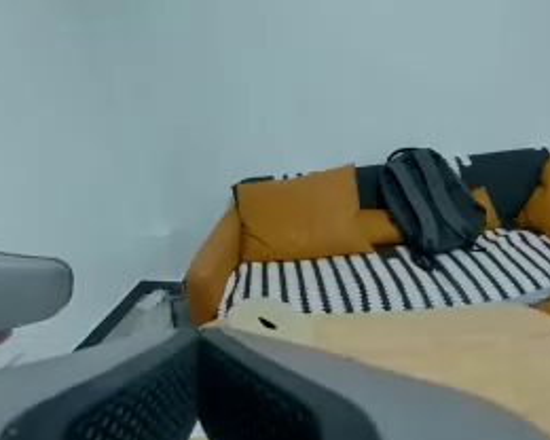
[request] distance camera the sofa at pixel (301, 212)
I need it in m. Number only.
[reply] 1.33
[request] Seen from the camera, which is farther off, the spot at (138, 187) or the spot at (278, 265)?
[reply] spot at (138, 187)
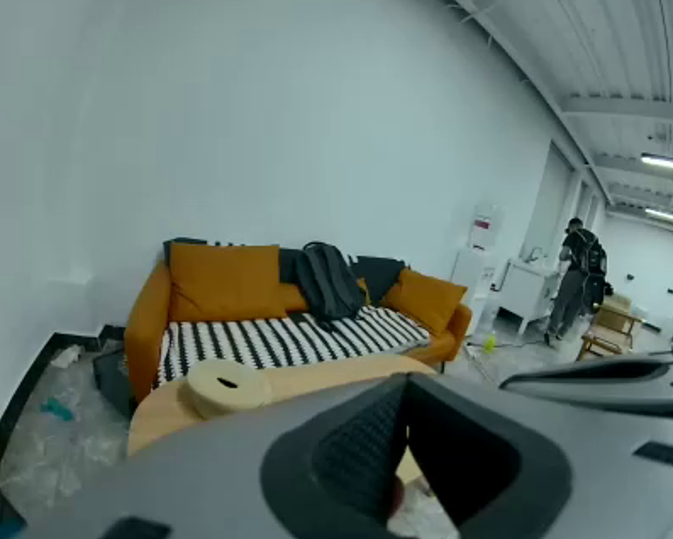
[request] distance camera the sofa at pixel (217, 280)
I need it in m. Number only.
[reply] 1.18
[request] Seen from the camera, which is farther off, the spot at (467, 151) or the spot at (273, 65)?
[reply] spot at (467, 151)
